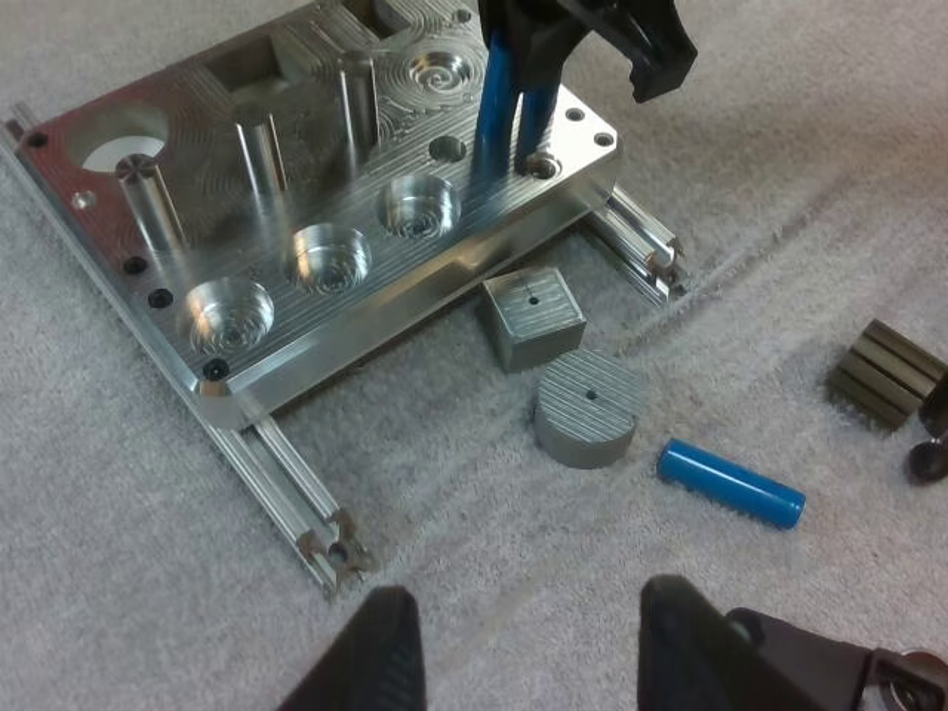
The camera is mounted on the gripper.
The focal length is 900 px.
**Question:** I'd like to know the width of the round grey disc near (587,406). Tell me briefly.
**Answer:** Around 45 millimetres across.

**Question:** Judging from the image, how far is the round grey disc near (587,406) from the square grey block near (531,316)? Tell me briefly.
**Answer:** That's roughly 53 millimetres.

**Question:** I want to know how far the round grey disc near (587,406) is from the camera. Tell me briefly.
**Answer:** It's 395 millimetres away.

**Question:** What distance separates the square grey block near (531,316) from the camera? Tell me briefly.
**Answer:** It's roughly 418 millimetres from the lens.

